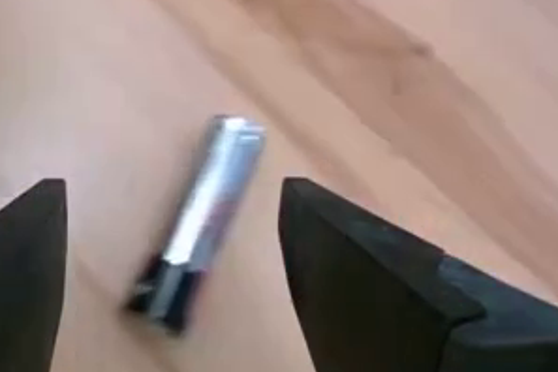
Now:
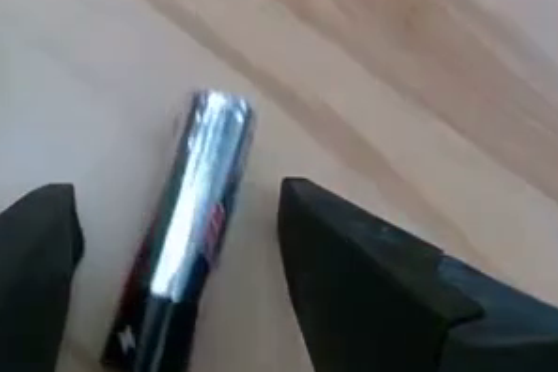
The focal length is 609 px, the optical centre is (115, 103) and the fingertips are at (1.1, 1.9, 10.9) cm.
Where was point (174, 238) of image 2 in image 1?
[191, 220]
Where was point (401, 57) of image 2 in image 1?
[388, 112]
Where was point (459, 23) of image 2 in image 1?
[442, 94]
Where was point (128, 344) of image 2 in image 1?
[145, 294]
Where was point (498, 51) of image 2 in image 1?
[470, 120]
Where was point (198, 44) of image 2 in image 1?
[225, 80]
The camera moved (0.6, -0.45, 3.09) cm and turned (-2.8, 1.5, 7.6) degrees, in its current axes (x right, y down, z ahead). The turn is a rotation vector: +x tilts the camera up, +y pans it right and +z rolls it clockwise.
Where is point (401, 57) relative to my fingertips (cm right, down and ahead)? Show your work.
In image 1: (388, 112)
Lens distortion: small
Without the rotation = (388, 112) rotated by (2.8, -1.5, -7.6) degrees = (366, 48)
Shift in x = 366 - 401 = -35 px
Pixels from centre = 366 - 115 = 251 px
Depth = (focal length * move right - pixels from centre * move ahead) / shift = (609 * 0.6 - 251 * 3.09) / (-35) = (365.4 - 775.59) / (-35) = -410.19 / (-35) = 11.7 cm
Right of the camera = (x - centre x) * depth / focal length = (401 - 115) * 11.7 / 609 = 5.5 cm
Down from the camera = (y - centre y) * depth / focal length = (57 - 103) * 11.7 / 609 = -0.9 cm
Offset = (right, down, depth) - fingertips = (5.5, -0.9, 11.7) - (1.1, 1.9, 10.9) = (4.4, -2.8, 0.8) cm
Between the fingers? no
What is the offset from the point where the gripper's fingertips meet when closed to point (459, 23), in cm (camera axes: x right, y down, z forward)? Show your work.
In image 1: (442, 94)
Lens distortion: small
Without the rotation = (442, 94) rotated by (2.8, -1.5, -7.6) degrees = (417, 23)
Shift in x = 417 - 459 = -42 px
Pixels from centre = 417 - 115 = 302 px
Depth = (focal length * move right - pixels from centre * move ahead) / shift = (609 * 0.6 - 302 * 3.09) / (-42) = (365.4 - 933.18) / (-42) = -567.78 / (-42) = 13.5 cm
Right of the camera = (x - centre x) * depth / focal length = (459 - 115) * 13.5 / 609 = 7.6 cm
Down from the camera = (y - centre y) * depth / focal length = (23 - 103) * 13.5 / 609 = -1.8 cm
Offset = (right, down, depth) - fingertips = (7.6, -1.8, 13.5) - (1.1, 1.9, 10.9) = (6.5, -3.7, 2.6) cm
Between the fingers? no
